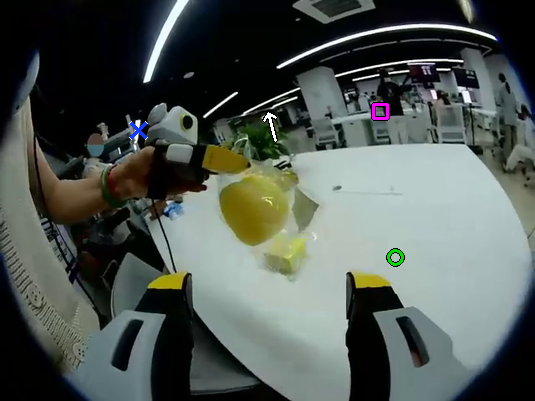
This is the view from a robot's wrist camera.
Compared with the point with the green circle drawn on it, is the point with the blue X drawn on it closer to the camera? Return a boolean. False
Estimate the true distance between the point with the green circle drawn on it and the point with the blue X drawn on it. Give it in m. 5.21 meters
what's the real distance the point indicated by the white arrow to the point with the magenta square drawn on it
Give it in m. 3.65 meters
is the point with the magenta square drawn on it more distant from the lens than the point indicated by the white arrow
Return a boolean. False
